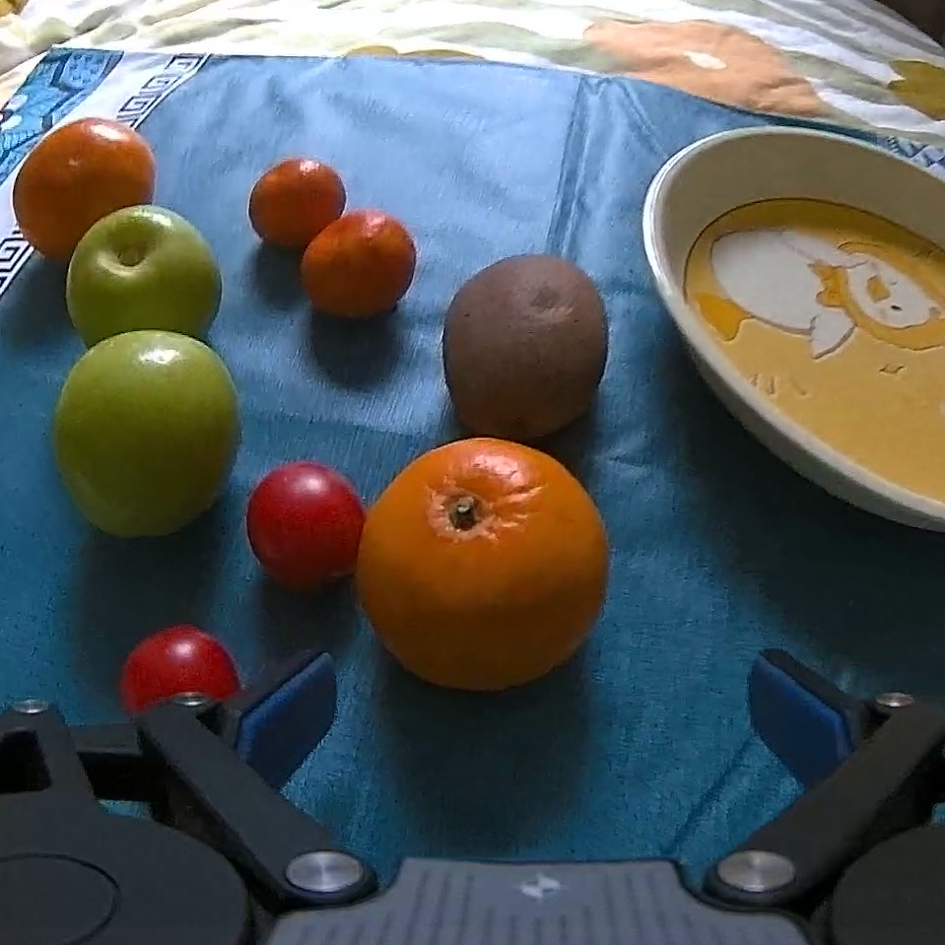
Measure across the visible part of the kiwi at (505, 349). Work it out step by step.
Actual span ≈ 4.9 cm
Edge pixels: (441, 349), (608, 349)
Span in pixels = 608 - 441 = 167 px
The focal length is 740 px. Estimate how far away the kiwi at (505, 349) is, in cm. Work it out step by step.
Depth = focal length · actual span / span in pixels = 740 · 4.9 / 167 = 21.7 cm
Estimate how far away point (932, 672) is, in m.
0.193
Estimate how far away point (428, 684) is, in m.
0.180
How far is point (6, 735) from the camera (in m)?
0.070
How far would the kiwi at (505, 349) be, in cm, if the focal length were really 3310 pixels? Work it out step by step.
Depth = focal length · actual span / span in pixels = 3310 · 4.9 / 167 = 97.1 cm
